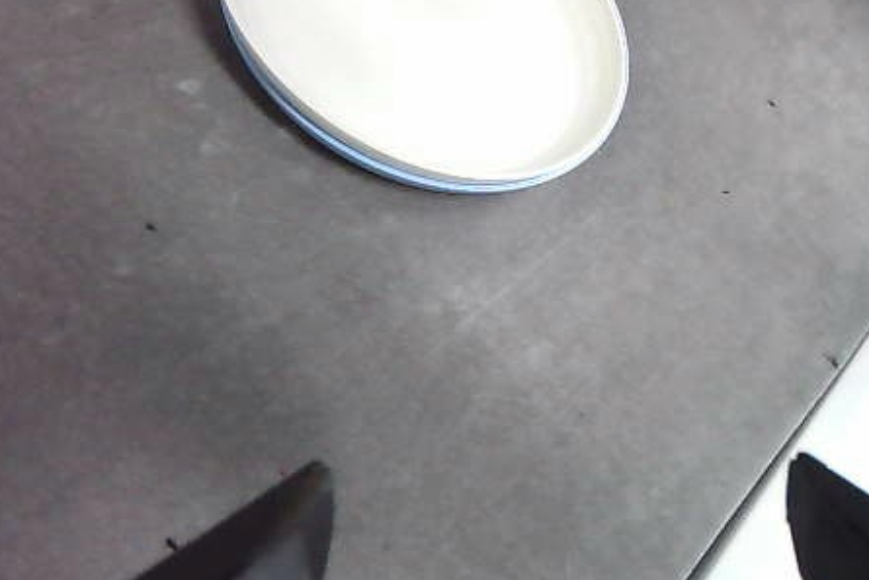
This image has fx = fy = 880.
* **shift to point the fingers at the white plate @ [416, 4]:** 75 mm left / 40 mm up
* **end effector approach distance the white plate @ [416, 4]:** 359 mm
